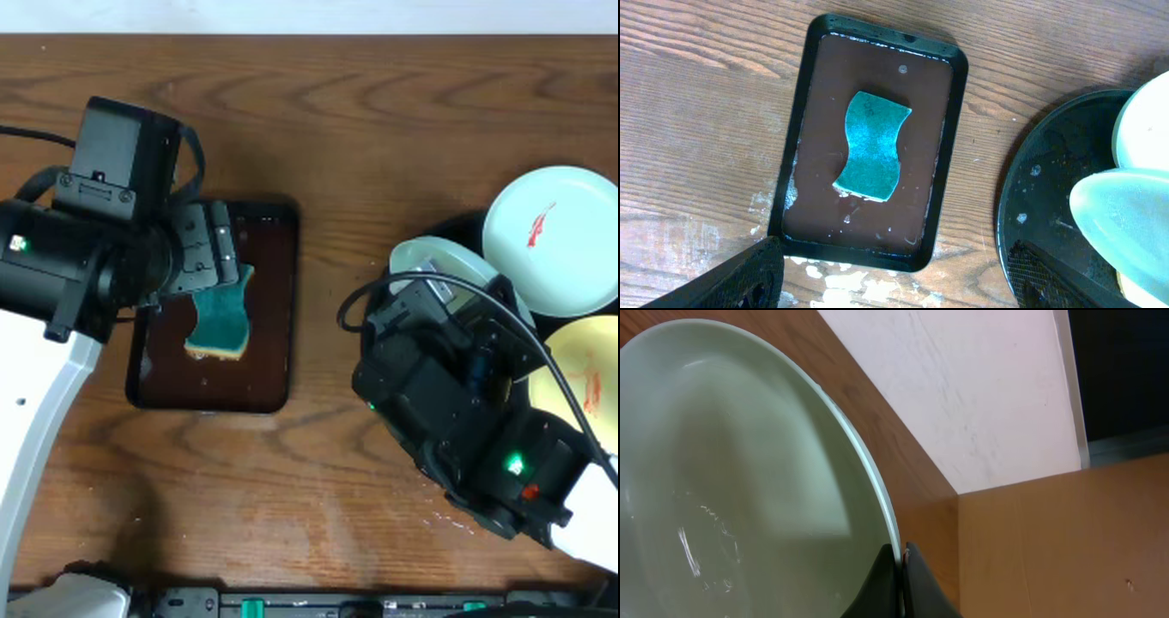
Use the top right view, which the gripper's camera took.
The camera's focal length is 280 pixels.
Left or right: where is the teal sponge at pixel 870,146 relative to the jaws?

left

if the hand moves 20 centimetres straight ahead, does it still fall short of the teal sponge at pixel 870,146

yes

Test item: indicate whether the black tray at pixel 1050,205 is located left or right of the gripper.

right

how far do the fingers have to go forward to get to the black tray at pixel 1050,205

approximately 24.3 centimetres

